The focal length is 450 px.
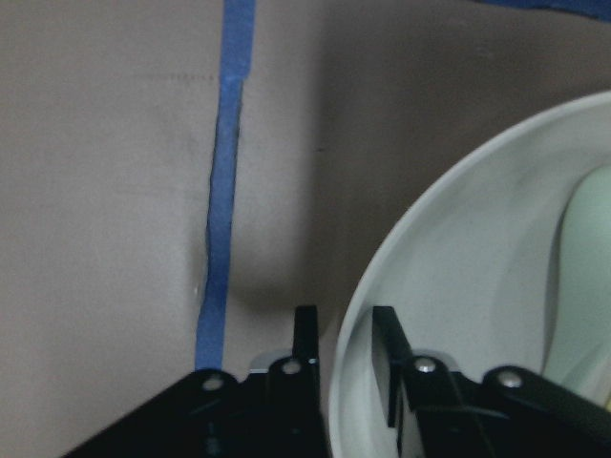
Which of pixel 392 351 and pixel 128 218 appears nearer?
pixel 392 351

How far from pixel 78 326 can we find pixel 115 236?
38 mm

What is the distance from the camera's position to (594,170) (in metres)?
0.15

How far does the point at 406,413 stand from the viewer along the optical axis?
0.09 metres

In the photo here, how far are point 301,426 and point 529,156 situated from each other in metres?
0.11

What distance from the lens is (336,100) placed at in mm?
153

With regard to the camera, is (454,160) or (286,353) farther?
(454,160)

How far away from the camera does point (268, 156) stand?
0.15 m

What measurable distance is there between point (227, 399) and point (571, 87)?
0.15 metres

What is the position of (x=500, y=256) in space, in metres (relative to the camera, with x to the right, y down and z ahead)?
(0.066, 0.010, 0.158)

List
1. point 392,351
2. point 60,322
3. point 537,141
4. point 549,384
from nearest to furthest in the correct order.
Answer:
point 549,384, point 392,351, point 537,141, point 60,322

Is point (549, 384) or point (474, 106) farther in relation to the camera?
point (474, 106)

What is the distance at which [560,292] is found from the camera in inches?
6.31

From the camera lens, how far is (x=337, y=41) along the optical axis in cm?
14.8

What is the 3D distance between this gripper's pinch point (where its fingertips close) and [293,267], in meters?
0.03

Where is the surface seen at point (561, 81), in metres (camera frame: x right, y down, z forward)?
(0.088, -0.051, 0.157)

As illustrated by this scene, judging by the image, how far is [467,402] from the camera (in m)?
0.10

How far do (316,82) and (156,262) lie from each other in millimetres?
85

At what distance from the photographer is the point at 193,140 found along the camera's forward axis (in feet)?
0.50

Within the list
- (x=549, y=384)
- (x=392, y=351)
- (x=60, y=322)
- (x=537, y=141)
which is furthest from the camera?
(x=60, y=322)

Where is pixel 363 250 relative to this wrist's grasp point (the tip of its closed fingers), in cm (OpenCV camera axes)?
(0.7, -3.0, 0.6)

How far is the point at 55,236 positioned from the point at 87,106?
46 mm

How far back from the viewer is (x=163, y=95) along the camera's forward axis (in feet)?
0.49

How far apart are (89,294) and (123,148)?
5.5 centimetres

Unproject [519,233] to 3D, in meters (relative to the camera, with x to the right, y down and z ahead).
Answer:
(0.072, 0.002, 0.156)

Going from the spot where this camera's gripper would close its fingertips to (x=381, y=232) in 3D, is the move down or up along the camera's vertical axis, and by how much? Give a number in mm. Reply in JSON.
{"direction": "up", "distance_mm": 37}

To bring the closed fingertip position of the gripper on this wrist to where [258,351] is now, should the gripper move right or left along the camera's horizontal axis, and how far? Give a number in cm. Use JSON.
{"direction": "left", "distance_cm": 3.3}
